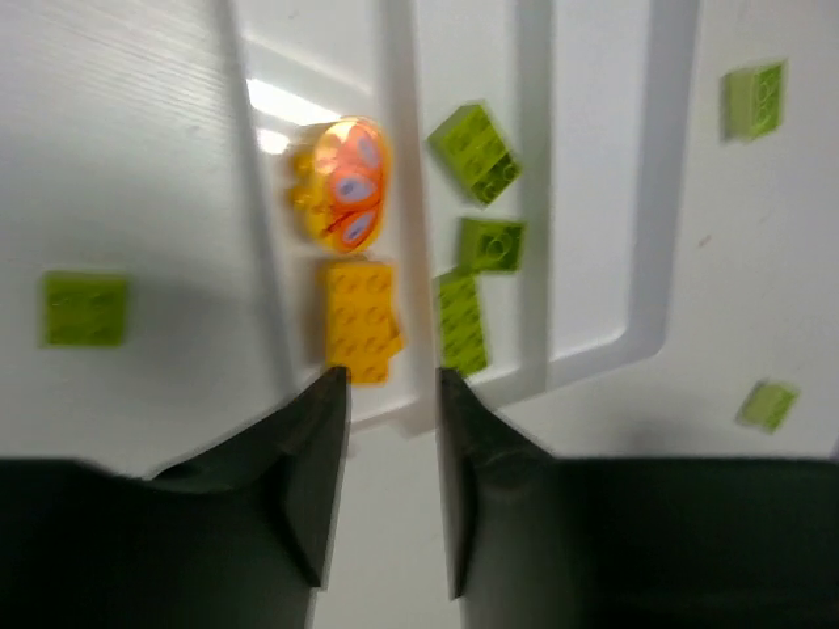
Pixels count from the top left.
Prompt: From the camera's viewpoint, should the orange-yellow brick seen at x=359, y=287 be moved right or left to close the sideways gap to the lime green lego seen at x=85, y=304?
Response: Left.

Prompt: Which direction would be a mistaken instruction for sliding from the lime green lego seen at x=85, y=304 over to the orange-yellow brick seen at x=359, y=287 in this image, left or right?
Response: Left.

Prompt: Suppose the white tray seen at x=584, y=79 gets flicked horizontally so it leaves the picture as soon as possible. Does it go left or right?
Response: Right.

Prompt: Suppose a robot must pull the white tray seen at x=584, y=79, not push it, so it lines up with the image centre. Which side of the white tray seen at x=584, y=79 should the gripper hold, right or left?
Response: Left.

